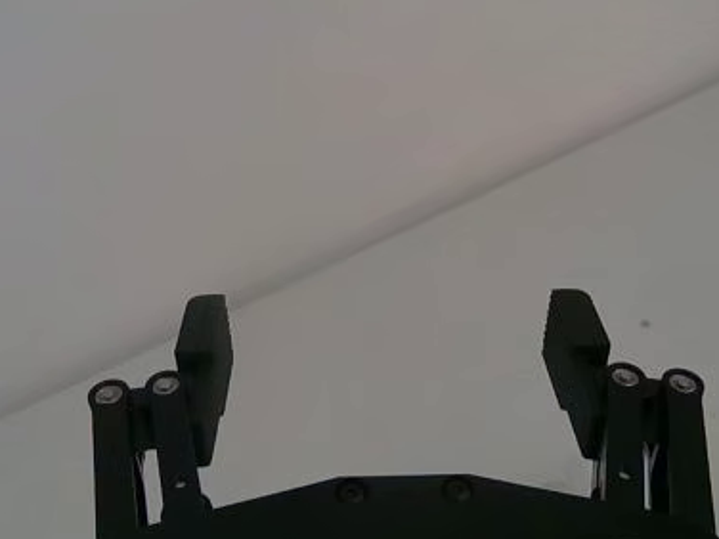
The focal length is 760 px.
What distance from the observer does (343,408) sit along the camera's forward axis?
0.357 meters

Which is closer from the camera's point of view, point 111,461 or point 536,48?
point 111,461

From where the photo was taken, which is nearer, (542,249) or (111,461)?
(111,461)

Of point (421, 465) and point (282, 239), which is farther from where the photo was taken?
point (282, 239)

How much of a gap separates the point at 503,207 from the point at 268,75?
163mm

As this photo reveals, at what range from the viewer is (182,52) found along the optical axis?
0.384m

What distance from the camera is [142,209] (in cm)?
41.5

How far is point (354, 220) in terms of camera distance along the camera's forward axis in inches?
18.55

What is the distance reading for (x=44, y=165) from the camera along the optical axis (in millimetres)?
382

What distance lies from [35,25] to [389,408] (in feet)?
0.801

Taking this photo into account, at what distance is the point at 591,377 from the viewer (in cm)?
15.4

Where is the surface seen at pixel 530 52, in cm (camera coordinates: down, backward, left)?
(-13.6, -46.4, -10.7)

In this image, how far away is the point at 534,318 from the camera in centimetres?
37.6

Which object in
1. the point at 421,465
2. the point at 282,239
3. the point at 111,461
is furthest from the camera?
the point at 282,239

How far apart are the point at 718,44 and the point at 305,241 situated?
1.071ft

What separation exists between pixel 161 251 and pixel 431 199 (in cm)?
17.3

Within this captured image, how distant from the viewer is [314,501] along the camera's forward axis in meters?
0.113

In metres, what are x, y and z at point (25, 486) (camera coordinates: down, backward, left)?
(0.108, -0.379, 0.166)

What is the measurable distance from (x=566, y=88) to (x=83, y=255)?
317mm

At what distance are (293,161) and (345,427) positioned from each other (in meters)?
0.166

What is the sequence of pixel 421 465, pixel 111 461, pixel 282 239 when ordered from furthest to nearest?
pixel 282 239, pixel 421 465, pixel 111 461

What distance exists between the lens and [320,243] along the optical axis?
469 millimetres

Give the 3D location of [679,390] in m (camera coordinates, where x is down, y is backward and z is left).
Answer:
(0.023, -0.145, -0.062)
